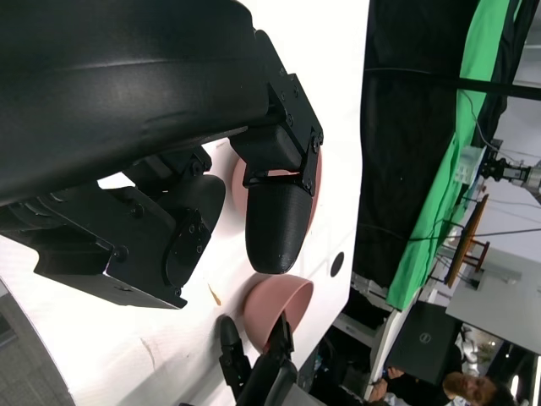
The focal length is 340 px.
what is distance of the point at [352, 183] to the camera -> 26.4in
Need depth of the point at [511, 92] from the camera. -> 28.8in
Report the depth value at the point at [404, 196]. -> 40.0in
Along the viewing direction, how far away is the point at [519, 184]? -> 48.7in
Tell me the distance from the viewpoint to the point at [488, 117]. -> 44.6in
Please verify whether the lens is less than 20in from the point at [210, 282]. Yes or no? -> yes
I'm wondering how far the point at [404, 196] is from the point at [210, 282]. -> 31.1in
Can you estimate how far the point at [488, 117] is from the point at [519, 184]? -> 12.1in
